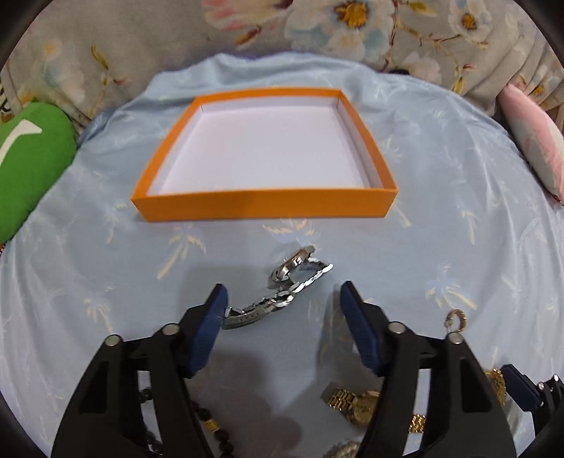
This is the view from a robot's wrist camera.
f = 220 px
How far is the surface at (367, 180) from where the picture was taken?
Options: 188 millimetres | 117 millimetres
188 millimetres
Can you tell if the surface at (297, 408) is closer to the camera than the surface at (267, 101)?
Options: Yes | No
Yes
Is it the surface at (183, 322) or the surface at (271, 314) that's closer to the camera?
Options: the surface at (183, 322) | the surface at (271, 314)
the surface at (183, 322)
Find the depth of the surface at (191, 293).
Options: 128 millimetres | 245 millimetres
128 millimetres
